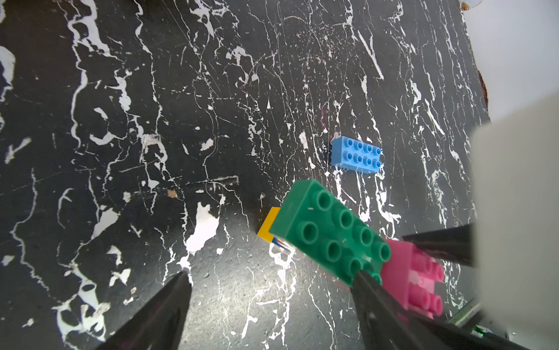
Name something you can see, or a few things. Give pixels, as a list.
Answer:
- yellow brick (267, 224)

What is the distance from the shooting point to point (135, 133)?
16.8 cm

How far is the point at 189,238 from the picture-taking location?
0.575 ft

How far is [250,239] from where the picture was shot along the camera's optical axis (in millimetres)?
197

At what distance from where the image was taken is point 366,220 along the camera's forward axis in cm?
26.2

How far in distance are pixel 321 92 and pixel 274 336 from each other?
26.7 cm

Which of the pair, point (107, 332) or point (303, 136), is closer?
point (107, 332)

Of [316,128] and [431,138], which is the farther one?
[431,138]

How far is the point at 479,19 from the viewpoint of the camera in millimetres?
473

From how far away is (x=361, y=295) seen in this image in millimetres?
88

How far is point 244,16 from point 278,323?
31.5cm

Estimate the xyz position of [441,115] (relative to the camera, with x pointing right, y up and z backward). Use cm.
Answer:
(31.9, 9.8, -37.0)

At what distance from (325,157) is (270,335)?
18.9cm

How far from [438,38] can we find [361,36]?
23.0 centimetres

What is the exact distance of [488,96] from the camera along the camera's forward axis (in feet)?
1.555

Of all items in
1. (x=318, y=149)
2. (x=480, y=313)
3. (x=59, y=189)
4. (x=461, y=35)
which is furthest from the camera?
(x=461, y=35)

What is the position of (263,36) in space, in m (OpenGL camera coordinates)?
(-0.012, 0.150, -0.233)

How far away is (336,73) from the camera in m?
0.273
